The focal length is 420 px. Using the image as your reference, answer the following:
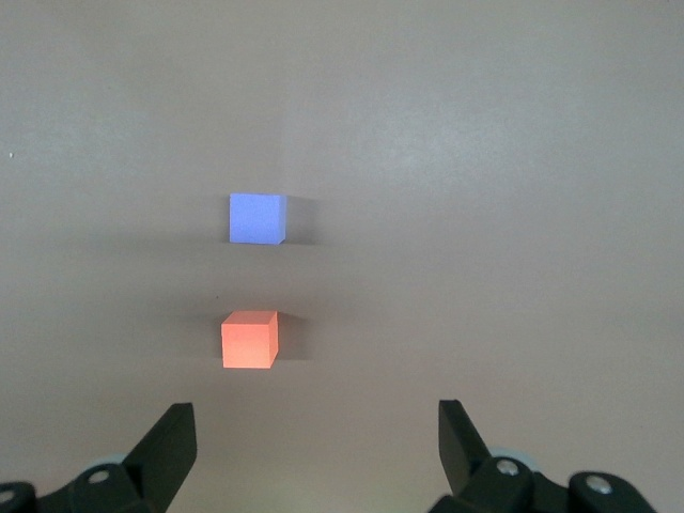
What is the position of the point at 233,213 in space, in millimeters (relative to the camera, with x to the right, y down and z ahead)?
(-135, -55, 501)

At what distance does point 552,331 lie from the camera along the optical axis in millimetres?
582

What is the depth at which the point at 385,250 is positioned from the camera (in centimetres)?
56.6

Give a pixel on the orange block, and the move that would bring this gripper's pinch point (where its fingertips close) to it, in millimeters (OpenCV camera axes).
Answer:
(250, 340), offset (-111, 47, 371)

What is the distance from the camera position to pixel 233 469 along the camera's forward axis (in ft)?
2.09

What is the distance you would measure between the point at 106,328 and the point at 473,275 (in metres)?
0.53

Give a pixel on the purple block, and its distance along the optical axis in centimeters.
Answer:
(258, 218), 50.2 centimeters

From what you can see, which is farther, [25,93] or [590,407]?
[590,407]

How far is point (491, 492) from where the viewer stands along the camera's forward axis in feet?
0.31

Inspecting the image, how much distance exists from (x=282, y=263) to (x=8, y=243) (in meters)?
0.39

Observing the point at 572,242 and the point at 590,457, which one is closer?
the point at 572,242

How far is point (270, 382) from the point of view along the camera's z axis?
0.61 meters

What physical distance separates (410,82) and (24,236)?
0.57m

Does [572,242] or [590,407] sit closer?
[572,242]

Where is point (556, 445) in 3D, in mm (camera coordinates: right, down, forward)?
(318, 281, 615)

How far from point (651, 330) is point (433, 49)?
1.604 ft

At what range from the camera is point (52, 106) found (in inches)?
21.11

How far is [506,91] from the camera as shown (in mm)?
523

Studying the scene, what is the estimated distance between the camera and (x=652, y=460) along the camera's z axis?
0.61 meters
